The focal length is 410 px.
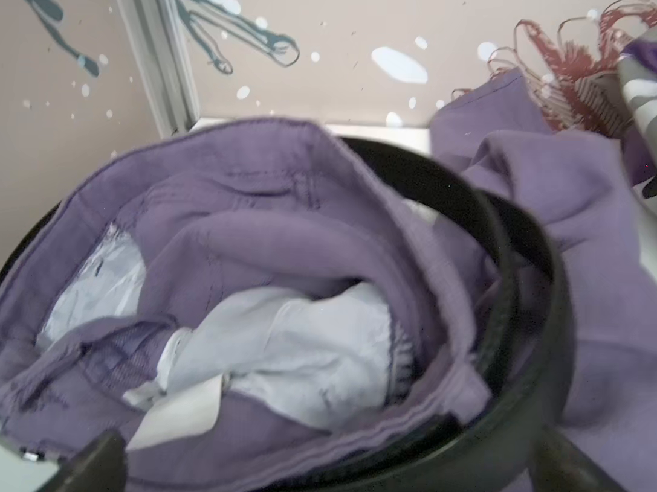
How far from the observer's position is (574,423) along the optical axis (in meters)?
0.156

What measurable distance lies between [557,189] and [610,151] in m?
0.035

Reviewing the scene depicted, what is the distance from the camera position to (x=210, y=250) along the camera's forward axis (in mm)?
202

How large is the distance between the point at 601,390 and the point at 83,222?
284 millimetres

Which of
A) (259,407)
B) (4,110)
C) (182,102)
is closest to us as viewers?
(259,407)

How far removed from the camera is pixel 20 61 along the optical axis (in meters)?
0.316

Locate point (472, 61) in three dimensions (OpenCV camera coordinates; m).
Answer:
(0.153, -0.185, 0.423)

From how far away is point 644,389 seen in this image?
0.150m

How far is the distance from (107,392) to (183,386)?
0.118 feet

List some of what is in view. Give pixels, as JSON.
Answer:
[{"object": "lilac trousers", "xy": [251, 212]}]

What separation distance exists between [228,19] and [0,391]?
39.9 cm

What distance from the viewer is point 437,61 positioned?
428 millimetres

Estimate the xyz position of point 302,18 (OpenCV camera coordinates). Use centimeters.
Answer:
(-2.8, -23.2, 42.5)

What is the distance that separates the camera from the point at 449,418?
4.88 inches

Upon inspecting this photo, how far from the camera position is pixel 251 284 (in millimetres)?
197

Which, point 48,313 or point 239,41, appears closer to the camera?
point 48,313

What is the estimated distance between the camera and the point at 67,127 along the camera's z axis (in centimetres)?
36.8
